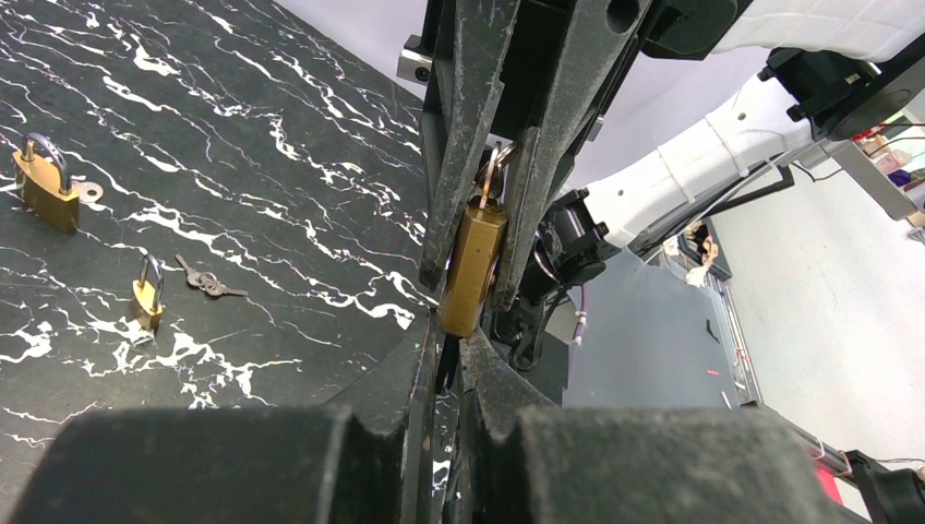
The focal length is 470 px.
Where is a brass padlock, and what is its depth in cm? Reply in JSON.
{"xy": [49, 197], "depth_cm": 31.9}
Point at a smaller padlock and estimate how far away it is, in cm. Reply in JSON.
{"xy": [148, 289], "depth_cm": 33.2}
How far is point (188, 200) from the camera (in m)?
0.413
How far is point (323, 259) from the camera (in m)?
0.460
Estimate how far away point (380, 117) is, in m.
0.630
